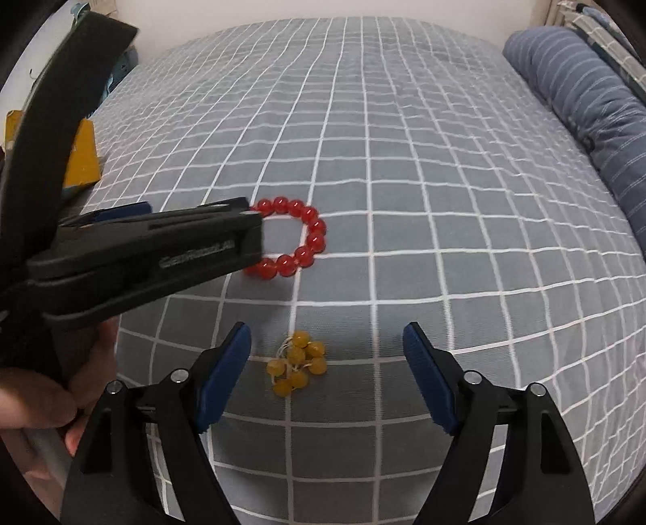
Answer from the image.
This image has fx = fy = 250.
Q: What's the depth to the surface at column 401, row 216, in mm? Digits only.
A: 187
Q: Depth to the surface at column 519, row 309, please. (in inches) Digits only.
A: 5.6
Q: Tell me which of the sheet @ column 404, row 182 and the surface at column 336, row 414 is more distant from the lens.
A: sheet @ column 404, row 182
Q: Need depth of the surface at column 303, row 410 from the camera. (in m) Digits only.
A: 0.119
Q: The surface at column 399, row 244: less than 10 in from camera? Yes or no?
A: yes
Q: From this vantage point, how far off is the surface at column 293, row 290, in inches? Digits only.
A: 6.2
